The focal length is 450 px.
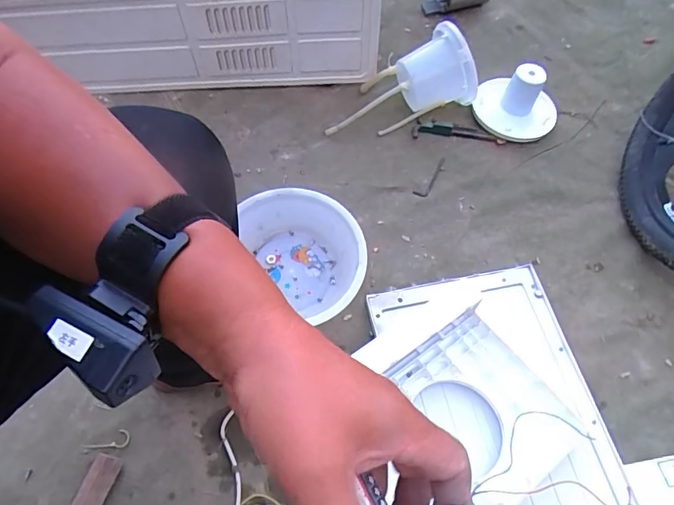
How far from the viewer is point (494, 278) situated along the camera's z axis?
0.760m

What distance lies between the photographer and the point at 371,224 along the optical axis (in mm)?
860

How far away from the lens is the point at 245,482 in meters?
0.644

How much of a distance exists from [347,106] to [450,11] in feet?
1.096

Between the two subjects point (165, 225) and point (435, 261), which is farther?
point (435, 261)

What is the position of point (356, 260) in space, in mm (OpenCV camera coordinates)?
(34, 14, 764)

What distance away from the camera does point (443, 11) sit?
1.044 meters

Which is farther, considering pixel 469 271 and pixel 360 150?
pixel 360 150

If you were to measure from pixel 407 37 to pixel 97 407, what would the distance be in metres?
1.030

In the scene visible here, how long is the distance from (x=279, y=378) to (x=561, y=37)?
1.108 m

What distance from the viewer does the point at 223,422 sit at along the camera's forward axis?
0.676 meters

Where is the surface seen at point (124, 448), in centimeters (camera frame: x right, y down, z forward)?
(-31.2, 28.8, 65.7)

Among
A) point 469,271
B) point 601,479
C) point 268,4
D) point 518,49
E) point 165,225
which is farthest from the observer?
point 518,49

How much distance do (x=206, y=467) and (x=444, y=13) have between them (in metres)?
1.056

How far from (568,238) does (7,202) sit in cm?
83.7

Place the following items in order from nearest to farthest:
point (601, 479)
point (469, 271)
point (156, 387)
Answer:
point (601, 479)
point (156, 387)
point (469, 271)

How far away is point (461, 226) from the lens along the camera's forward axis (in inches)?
33.11

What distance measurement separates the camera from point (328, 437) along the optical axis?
0.623 feet

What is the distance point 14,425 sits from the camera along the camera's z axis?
662 mm

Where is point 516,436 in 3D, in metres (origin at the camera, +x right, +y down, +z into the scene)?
(0.251, 0.258, 0.627)

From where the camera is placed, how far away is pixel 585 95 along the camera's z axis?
959mm

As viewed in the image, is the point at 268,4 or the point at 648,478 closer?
the point at 648,478

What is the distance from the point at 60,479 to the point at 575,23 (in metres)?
1.321
